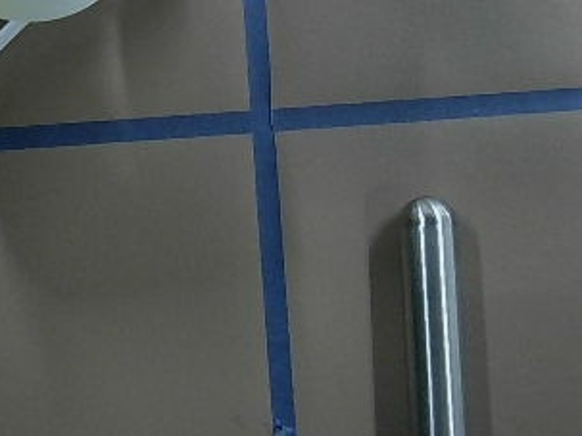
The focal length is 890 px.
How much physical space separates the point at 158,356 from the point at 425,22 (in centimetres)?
18.4

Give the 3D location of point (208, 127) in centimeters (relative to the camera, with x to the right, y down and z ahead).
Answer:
(-3.5, -3.9, 38.1)

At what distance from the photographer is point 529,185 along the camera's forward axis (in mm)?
387

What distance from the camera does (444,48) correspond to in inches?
15.13

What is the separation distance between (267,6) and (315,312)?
133 millimetres

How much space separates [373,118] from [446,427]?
0.132 metres

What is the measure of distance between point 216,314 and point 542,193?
15.0cm

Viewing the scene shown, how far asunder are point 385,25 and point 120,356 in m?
0.181

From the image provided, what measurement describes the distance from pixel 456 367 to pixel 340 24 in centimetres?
15.3

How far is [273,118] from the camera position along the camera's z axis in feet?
1.255

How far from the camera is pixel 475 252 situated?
38.7 centimetres

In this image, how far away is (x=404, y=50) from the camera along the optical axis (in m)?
0.384

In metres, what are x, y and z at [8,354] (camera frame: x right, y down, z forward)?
(-0.120, 0.058, 0.381)

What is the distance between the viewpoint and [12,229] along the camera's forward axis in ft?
1.244

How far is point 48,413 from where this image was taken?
1.253 ft

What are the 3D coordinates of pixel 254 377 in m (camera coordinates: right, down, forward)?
(-0.016, 0.068, 0.385)

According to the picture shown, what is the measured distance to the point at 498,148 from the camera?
1.268 feet

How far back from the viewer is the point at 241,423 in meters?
0.385
